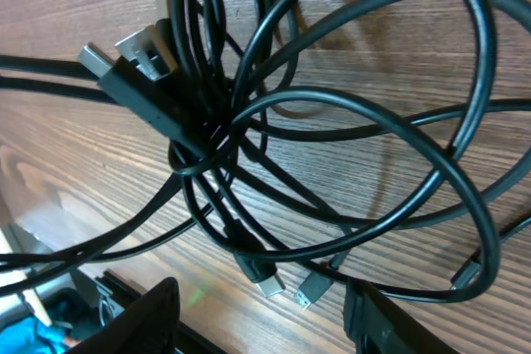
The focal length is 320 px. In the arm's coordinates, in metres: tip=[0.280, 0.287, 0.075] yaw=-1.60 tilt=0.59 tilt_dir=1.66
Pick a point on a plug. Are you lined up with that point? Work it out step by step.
Plug: at (236, 230)
Spot straight below the gripper: (364, 178)
Error right in the image ~ -0.016 m
Error up in the image ~ 0.012 m, after correcting for the viewing angle (in raw pixels, the point is below the landing spot)
Image right, in the arm's axes = (cos(yaw), sin(yaw)) = (cos(-1.60), sin(-1.60)) = (-0.029, -1.000)
Image up, in the arm's axes = (-sin(yaw), cos(yaw)) = (1.000, -0.029)
Move = error right * image right + error up * image up = -0.016 * (-0.029, -1.000) + 0.012 * (1.000, -0.029) = (0.012, 0.016) m
New position = tip + move = (0.280, 0.287) + (0.012, 0.016) = (0.292, 0.303) m
Length of the move = sqrt(0.012**2 + 0.016**2) = 0.02000 m
Lined up (within 0.02 m)? 0.02000 >= 0.02, so no
